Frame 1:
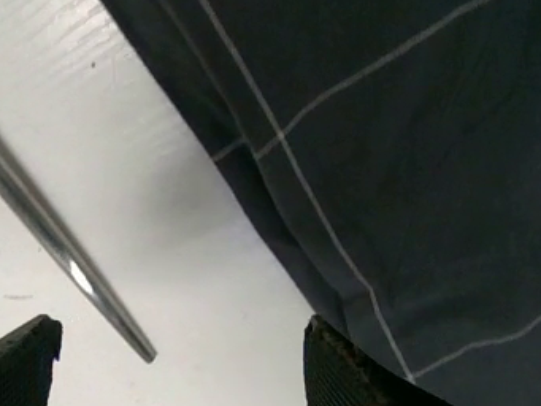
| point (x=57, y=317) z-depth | 213mm |
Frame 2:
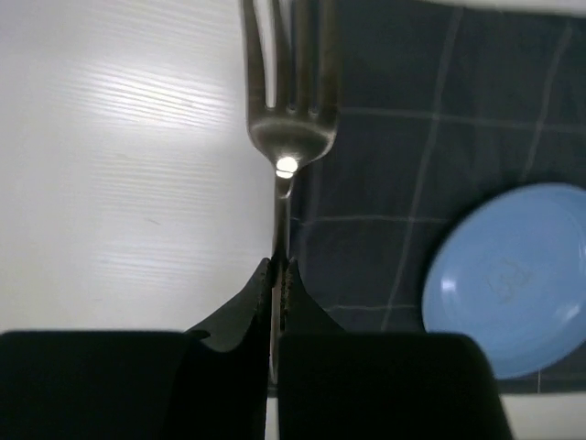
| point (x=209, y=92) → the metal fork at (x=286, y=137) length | 147mm |
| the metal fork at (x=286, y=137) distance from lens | 152mm |
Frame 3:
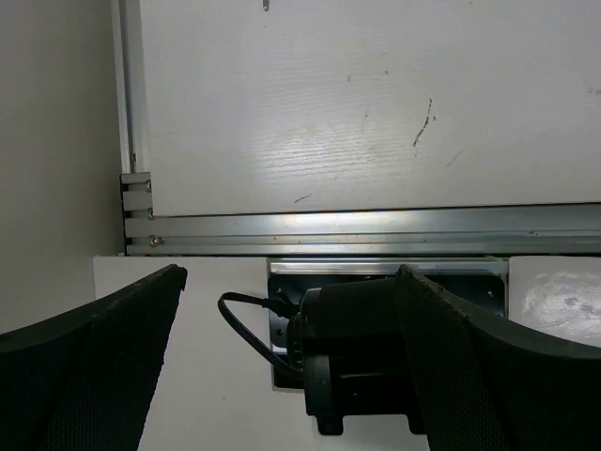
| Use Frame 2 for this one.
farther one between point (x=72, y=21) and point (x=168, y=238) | point (x=168, y=238) |
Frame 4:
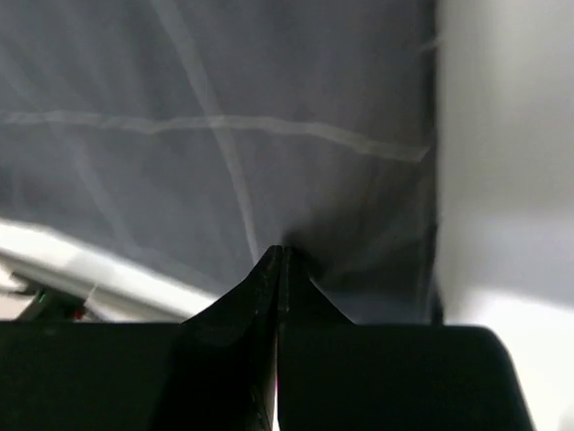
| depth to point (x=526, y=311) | 136mm |
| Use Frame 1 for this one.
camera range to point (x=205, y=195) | 181mm |
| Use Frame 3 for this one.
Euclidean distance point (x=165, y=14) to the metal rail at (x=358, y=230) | 277mm |
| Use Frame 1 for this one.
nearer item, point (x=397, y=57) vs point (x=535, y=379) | point (x=397, y=57) |
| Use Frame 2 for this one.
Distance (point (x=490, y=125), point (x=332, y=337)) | 324mm |
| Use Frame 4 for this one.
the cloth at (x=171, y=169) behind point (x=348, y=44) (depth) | 79mm |
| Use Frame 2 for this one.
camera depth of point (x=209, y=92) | 270mm |
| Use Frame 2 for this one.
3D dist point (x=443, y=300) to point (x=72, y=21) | 380mm |
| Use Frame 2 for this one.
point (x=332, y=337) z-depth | 34mm |
